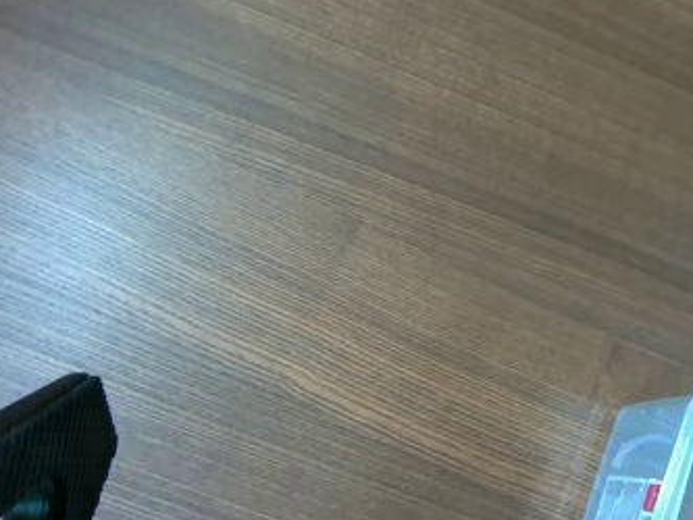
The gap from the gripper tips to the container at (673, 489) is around 23 cm.
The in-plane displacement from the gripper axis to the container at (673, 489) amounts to 10 cm right and 17 cm down.
